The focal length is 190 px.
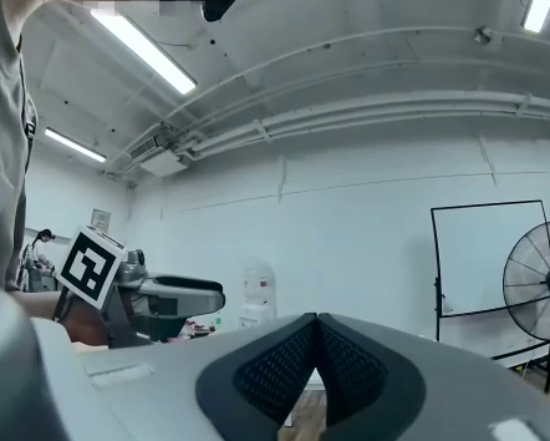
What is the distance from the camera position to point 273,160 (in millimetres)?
2505

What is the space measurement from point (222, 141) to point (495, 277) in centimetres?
319.7

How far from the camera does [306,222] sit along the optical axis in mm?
2026

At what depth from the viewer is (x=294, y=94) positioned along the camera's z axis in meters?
2.330

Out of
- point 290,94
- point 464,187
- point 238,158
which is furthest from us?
point 238,158

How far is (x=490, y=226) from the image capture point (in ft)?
2.822

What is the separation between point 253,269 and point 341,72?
2.230m

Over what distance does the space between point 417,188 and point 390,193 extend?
0.944ft

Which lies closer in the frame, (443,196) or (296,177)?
(443,196)

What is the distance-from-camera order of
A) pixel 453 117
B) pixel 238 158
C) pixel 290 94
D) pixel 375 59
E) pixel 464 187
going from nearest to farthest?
pixel 464 187
pixel 453 117
pixel 375 59
pixel 290 94
pixel 238 158

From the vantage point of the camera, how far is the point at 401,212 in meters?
1.531

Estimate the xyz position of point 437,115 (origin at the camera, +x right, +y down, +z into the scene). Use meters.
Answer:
(1.494, -1.057, 1.239)

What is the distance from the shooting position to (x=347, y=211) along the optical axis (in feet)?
5.966

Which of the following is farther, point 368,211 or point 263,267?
point 263,267

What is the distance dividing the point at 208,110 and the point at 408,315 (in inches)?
148.03

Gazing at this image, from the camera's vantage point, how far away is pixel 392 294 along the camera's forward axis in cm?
140.5

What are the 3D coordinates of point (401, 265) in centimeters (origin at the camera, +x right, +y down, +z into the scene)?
(112.7, 42.3, 142.4)

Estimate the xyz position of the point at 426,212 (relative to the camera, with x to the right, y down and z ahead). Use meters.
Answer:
(1.404, -0.084, 1.401)

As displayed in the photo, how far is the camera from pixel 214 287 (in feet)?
0.877

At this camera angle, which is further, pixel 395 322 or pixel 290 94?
pixel 290 94

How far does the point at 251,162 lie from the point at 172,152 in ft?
4.192

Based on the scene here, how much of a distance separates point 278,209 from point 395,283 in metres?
1.500

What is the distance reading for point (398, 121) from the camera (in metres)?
1.766
